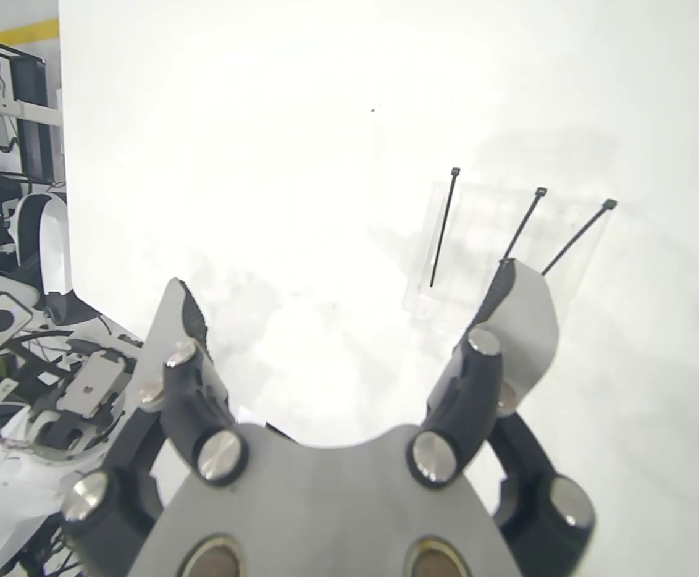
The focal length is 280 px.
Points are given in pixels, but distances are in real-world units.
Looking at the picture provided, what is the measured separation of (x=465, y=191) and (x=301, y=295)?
7.55 inches

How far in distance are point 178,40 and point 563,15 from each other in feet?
1.203

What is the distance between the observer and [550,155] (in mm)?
175

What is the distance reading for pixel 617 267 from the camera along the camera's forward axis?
176mm

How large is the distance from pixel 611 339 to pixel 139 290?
1.850 ft

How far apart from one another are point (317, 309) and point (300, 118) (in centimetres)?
19.1

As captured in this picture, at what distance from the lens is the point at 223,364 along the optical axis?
39.2 centimetres

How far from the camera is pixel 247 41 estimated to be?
0.810ft

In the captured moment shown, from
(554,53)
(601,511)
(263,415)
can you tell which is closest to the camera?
(554,53)

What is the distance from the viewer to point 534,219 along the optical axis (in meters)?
0.189

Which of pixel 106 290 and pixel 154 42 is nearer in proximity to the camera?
pixel 154 42

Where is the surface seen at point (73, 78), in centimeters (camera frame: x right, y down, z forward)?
(-41.3, -31.5, 38.2)

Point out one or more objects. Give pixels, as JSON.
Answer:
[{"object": "clear holder", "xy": [425, 301]}]

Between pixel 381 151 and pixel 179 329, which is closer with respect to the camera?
pixel 179 329

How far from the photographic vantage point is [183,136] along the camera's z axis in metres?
0.314

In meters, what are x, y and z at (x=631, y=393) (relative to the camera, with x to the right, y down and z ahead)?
(0.187, 0.068, 0.189)

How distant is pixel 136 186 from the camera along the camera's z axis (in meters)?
0.375

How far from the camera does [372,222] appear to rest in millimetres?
245
